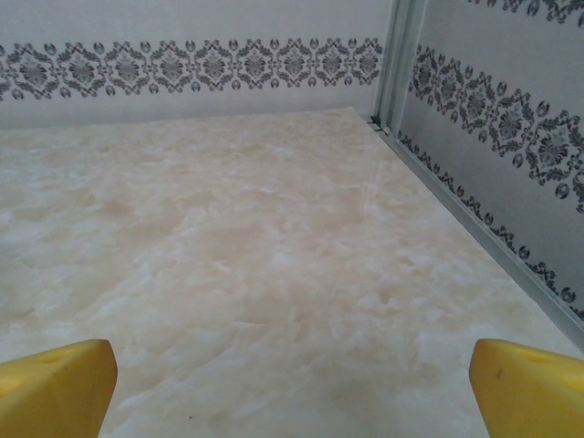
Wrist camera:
Camera-to-point at (61, 177) range? I need it in cm.

40.2 centimetres

the point at (119, 114) or the point at (478, 284) nearer to camera

the point at (478, 284)

Is the point at (159, 211) farther from the camera than the point at (511, 296), or is it the other way around?

the point at (159, 211)

